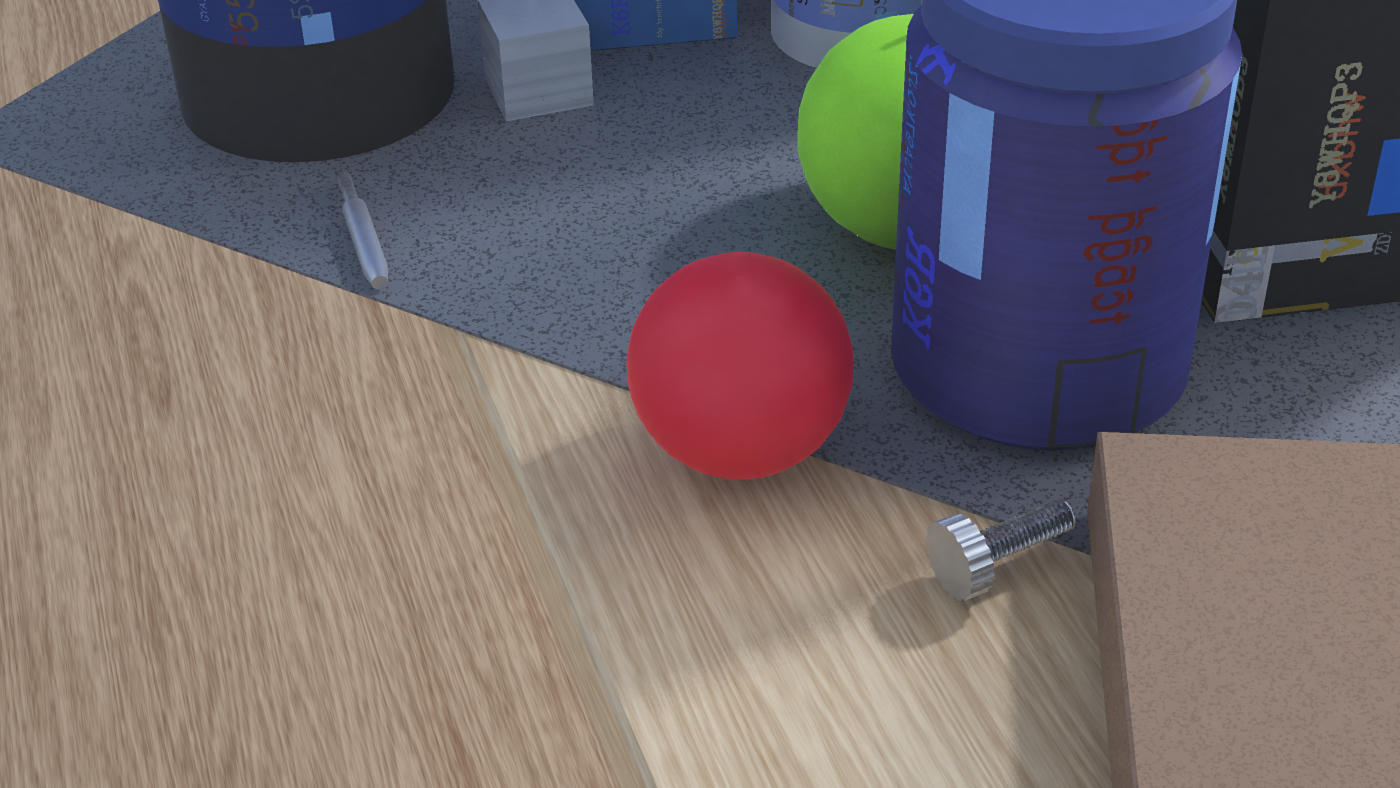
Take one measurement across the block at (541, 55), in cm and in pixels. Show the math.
Real size ≈ 3.4 cm
Opposite edges: (484, 61), (590, 51)
Apparent size = √((590 - 484)² + (61 - 51)²) = 106 px
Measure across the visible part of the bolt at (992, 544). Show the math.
Real size ≈ 3.6 cm
Opposite edges: (933, 568), (1073, 512)
Apparent size = √((1073 - 933)² + (568 - 512)²) = 151 px
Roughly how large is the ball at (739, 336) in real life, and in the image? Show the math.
Real size ≈ 5.4 cm
Opposite edges: (739, 252), (739, 478)
Apparent size = 478 - 252 = 226 px
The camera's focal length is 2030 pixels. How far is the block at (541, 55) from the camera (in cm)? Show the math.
Depth = focal length × real size / apparent size = 2030 × 3.4 / 106 = 65.1 cm
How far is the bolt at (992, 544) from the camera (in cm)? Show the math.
Depth = focal length × real size / apparent size = 2030 × 3.6 / 151 = 48.4 cm
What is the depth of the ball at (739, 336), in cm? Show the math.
Depth = focal length × real size / apparent size = 2030 × 5.4 / 226 = 48.5 cm
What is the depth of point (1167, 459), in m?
0.465
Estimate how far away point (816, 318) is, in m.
0.474
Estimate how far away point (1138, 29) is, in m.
0.435
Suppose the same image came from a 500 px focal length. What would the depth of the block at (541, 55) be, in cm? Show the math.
Depth = focal length × real size / apparent size = 500 × 3.4 / 106 = 16.0 cm
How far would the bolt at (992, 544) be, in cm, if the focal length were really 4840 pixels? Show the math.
Depth = focal length × real size / apparent size = 4840 × 3.6 / 151 = 115.4 cm
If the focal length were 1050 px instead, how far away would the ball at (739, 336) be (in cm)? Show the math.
Depth = focal length × real size / apparent size = 1050 × 5.4 / 226 = 25.1 cm
